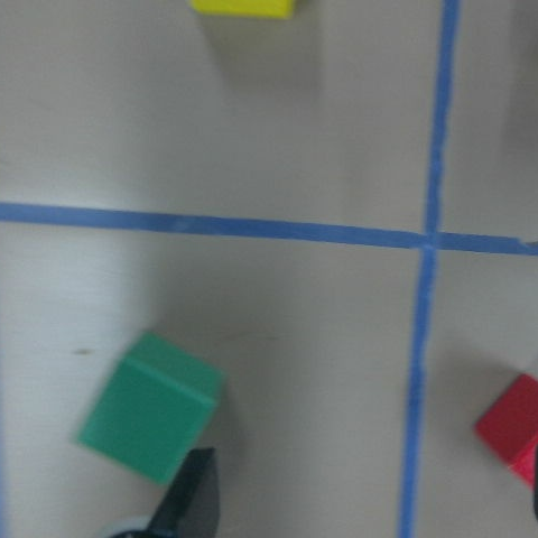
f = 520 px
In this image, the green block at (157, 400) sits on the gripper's left.
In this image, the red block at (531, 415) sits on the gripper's right.
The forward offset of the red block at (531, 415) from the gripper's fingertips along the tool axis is 0.13 metres.
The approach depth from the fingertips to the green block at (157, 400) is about 0.08 metres.
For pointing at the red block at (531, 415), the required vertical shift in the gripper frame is down.
